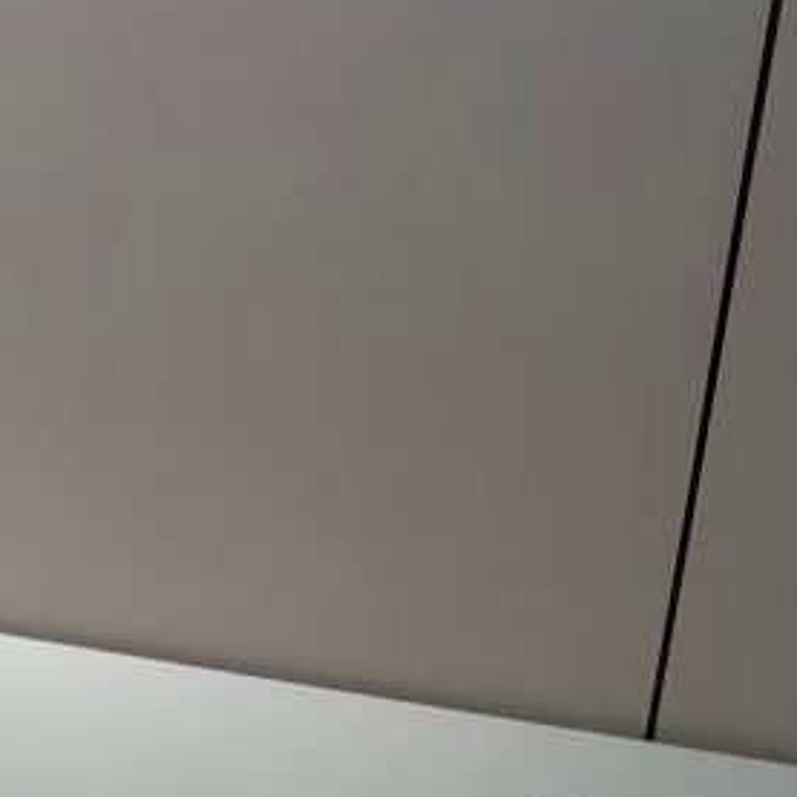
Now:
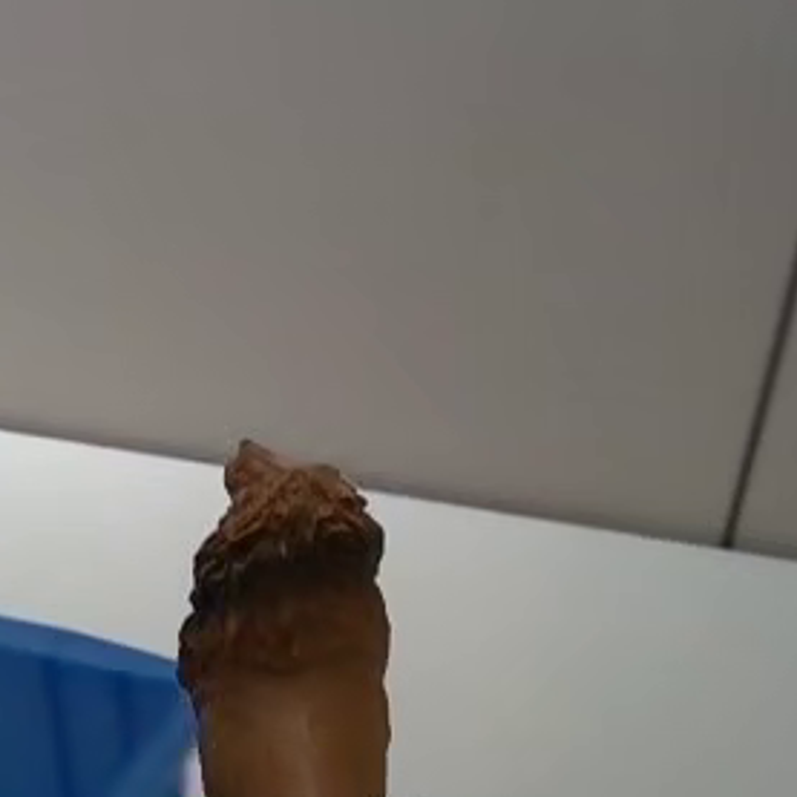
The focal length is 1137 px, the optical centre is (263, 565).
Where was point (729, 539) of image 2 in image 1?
[651, 731]
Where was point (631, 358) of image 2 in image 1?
[547, 561]
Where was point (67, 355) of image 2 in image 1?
[26, 559]
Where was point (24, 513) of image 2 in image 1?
out of view
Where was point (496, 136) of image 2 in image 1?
[411, 365]
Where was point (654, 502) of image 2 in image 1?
[579, 694]
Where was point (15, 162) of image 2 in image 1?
out of view
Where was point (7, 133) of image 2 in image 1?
out of view
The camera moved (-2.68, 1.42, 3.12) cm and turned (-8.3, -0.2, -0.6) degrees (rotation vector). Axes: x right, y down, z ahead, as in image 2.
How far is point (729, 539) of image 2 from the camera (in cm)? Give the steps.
In image 1: (651, 731)
Lens distortion: small
With the camera's turn undone = (651, 731) rotated by (8.3, 0.2, 0.6) degrees = (650, 569)
Disparity in x = 650 - 729 = -79 px
Pixels from centre = 650 - 263 = 387 px
Depth = (focal length · move right - pixels from centre · move ahead) / disparity = (1137 · (-2.68) - 387 · 3.12) / (-79) = (-3047.16 - 1207.44) / (-79) = -4254.6 / (-79) = 53.9 cm
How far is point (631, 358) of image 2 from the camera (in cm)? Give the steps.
In image 1: (547, 561)
Lens distortion: small
With the camera's turn undone = (547, 561) rotated by (8.3, 0.2, 0.6) degrees = (555, 398)
Disparity in x = 555 - 631 = -76 px
Pixels from centre = 555 - 263 = 292 px
Depth = (focal length · move right - pixels from centre · move ahead) / disparity = (1137 · (-2.68) - 292 · 3.12) / (-76) = (-3047.16 - 911.04) / (-76) = -3958.2 / (-76) = 52.1 cm
